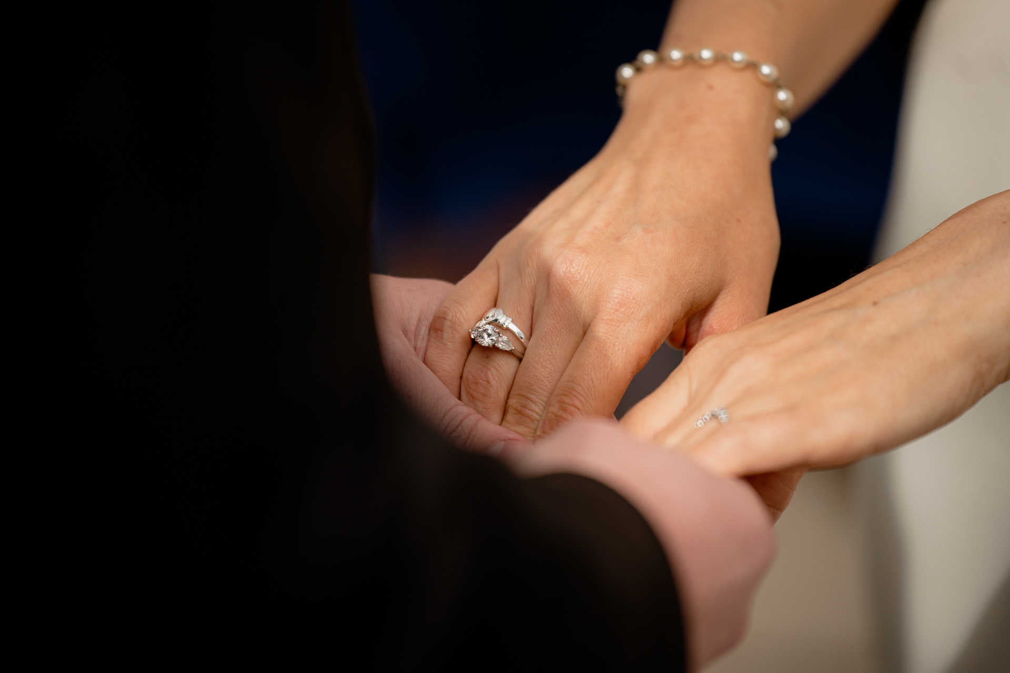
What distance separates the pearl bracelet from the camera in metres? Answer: 0.30
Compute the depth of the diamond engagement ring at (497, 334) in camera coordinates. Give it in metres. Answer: 0.25
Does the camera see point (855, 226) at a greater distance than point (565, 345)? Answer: Yes
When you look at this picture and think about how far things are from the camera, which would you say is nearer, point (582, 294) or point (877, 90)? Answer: point (582, 294)
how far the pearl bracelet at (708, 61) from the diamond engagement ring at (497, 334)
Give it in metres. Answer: 0.14
